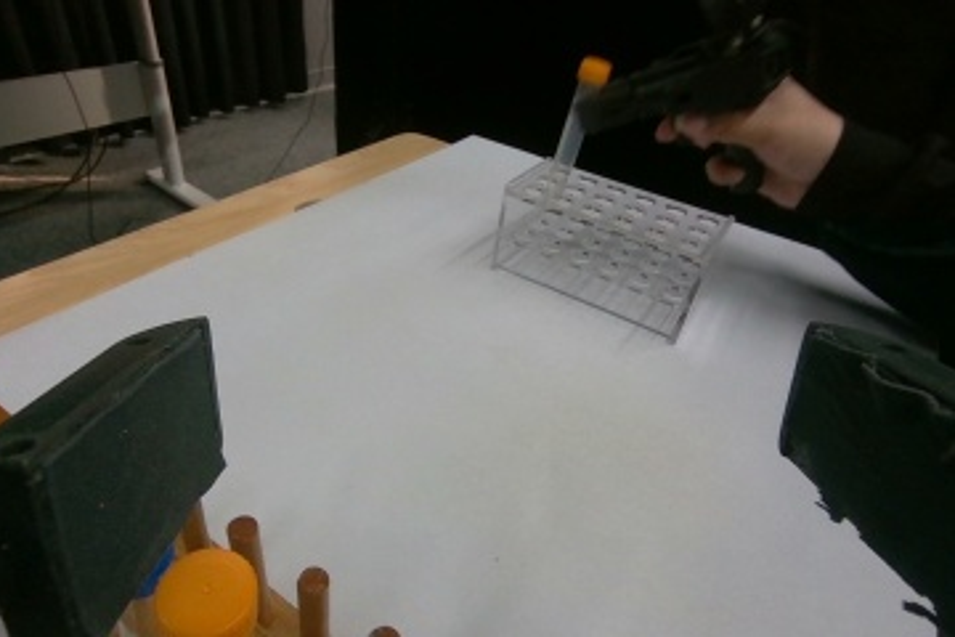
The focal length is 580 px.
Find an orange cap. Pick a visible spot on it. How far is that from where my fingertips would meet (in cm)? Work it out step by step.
Where the fingertips would meet: pixel (494, 357), depth ≈ 11.4 cm
Orange cap: pixel (205, 603), depth ≈ 15.9 cm
Ahead = object depth − fingertip depth = 15.9 − 11.4 = 4.5 cm
Right of the fingertips ≈ -7.6 cm
Down from the fingertips ≈ 7.1 cm
Distance = √(ahead² + right² + down²) = √(4.5² + (-7.6)² + 7.1²) = 11.3 cm
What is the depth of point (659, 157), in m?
0.989
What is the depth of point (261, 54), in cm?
242.1
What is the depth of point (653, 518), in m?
0.295
